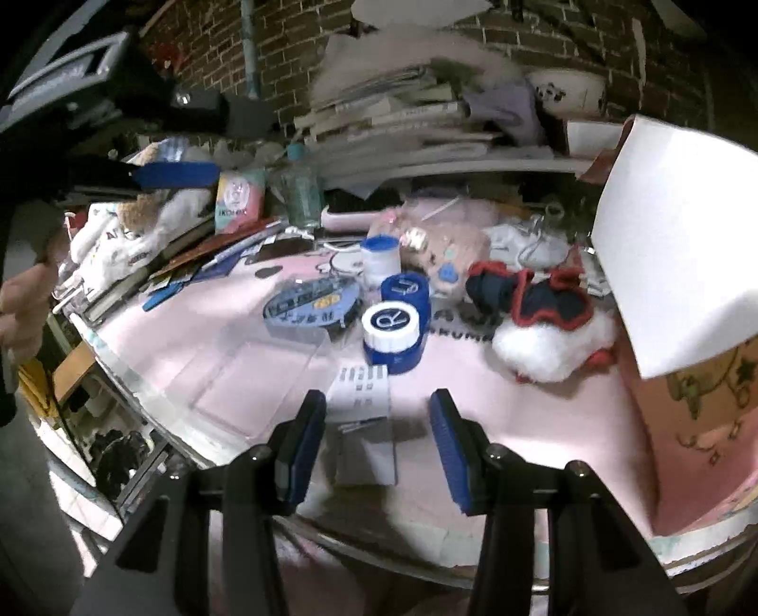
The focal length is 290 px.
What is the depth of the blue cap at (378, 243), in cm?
21.6
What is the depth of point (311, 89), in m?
0.391
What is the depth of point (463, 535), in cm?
8.3
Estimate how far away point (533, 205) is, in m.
0.314
